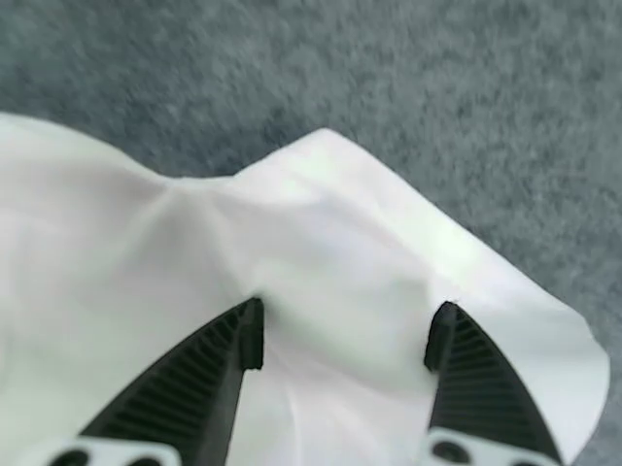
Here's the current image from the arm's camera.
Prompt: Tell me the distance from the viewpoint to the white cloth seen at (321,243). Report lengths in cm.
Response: Depth: 14.1 centimetres.

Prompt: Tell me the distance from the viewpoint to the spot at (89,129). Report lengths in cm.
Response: Depth: 18.2 centimetres.

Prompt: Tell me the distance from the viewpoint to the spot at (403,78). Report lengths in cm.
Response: Depth: 16.6 centimetres.

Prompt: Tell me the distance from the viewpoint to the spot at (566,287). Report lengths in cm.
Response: Depth: 15.0 centimetres.

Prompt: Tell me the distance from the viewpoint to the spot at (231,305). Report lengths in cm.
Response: Depth: 14.8 centimetres.

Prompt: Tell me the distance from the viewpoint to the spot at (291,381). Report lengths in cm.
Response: Depth: 14.8 centimetres.

